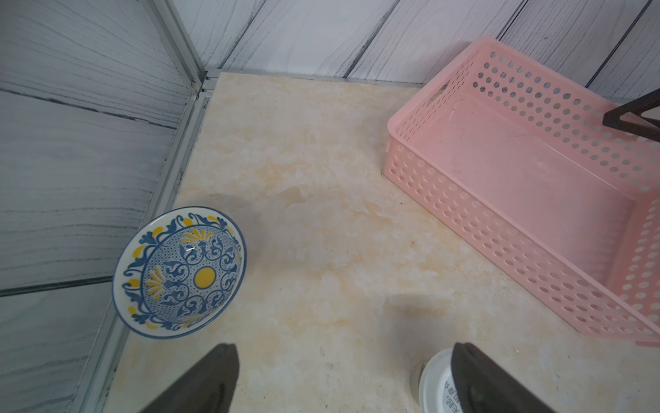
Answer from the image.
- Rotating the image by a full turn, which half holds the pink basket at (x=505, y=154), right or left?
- Right
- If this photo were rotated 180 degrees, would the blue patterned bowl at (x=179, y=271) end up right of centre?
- Yes
